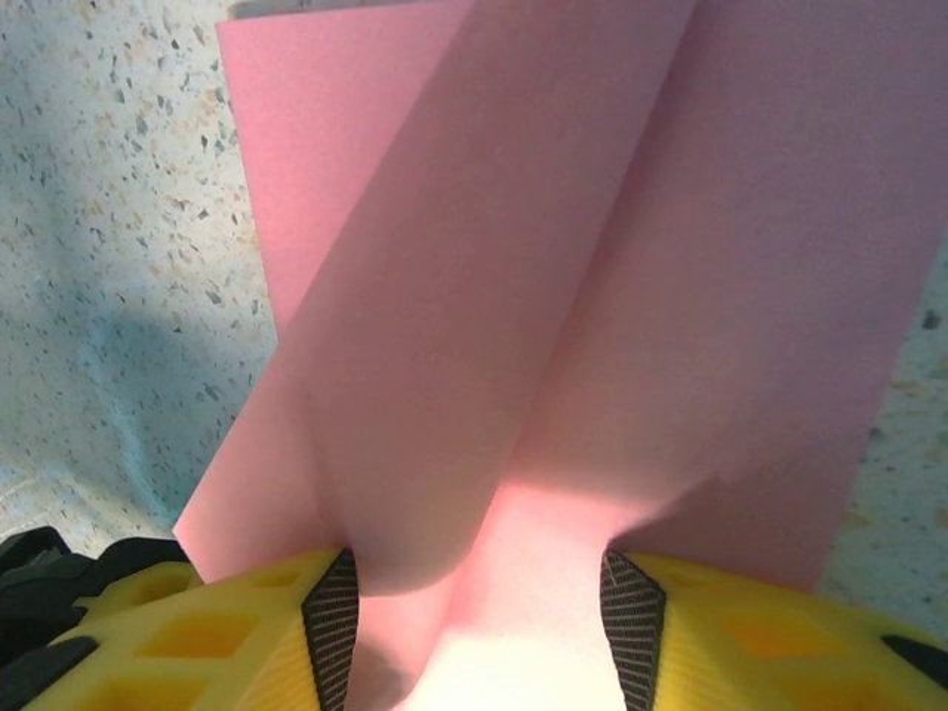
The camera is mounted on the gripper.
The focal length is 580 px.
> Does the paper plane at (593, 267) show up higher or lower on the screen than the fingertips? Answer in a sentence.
The paper plane at (593, 267) is higher in the picture.
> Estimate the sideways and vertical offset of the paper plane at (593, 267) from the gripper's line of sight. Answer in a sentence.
The horizontal and vertical correction to target the paper plane at (593, 267) is 13 millimetres to the right and 50 millimetres up.
